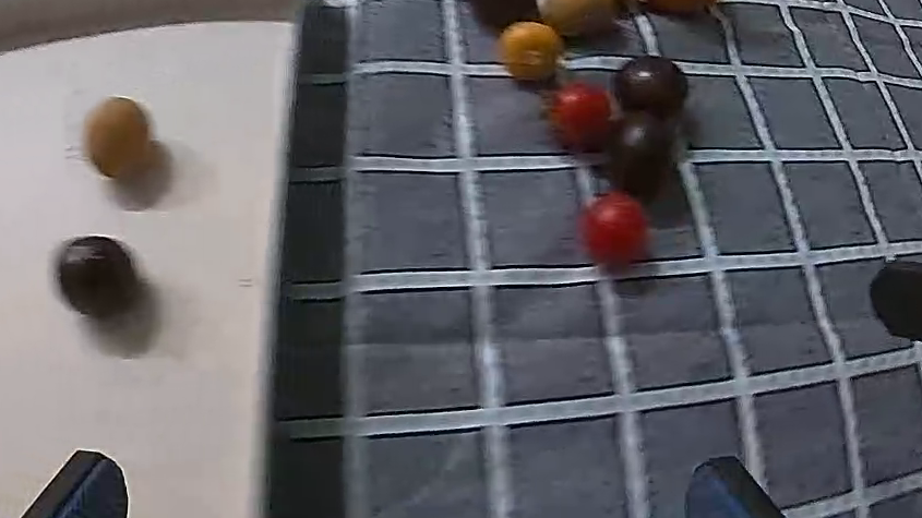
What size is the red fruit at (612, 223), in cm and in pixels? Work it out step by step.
True span: about 2.2 cm
Endpoints: (603, 195), (625, 264)
Span in the image = sqrt((625 - 603)^2 + (264 - 195)^2) = 72 px
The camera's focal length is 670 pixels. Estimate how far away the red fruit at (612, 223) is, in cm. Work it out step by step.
Distance from the camera = focal length * true span / span in the image = 670 * 2.2 / 72 = 20.5 cm
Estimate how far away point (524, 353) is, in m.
0.195
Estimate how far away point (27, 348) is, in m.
0.194
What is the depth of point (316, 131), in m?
0.232
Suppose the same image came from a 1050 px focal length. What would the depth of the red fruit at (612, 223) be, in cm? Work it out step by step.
Distance from the camera = focal length * true span / span in the image = 1050 * 2.2 / 72 = 32.1 cm
